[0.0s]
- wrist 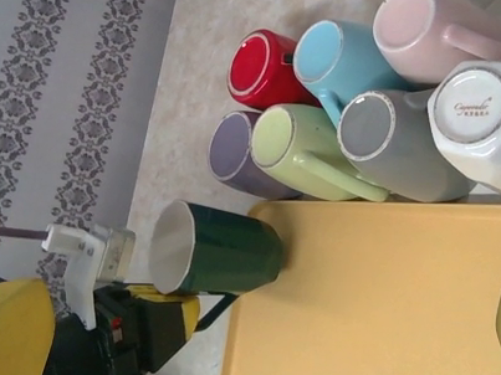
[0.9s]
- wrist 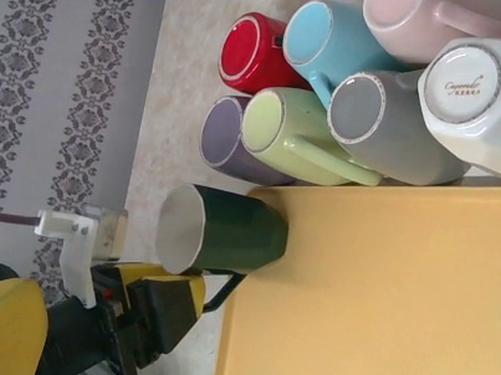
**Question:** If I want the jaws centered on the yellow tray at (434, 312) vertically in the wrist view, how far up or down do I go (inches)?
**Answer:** Jog 8.4 inches down.

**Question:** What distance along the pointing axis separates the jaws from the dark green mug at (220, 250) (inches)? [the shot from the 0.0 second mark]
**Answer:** 10.5 inches.

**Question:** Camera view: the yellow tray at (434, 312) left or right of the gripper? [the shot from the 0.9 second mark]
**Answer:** Right, that's it.

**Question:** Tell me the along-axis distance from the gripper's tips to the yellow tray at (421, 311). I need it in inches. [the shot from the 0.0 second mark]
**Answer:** 8.1 inches or so.

